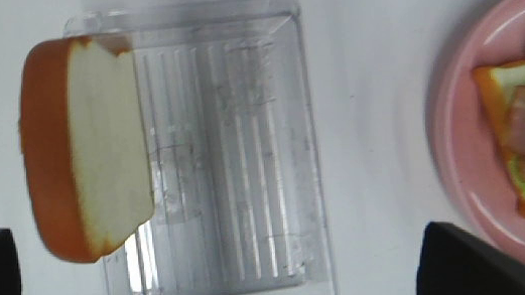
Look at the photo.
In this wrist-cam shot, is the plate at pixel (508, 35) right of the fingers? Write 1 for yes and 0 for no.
1
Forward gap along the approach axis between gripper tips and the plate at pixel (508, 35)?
23.2 centimetres.
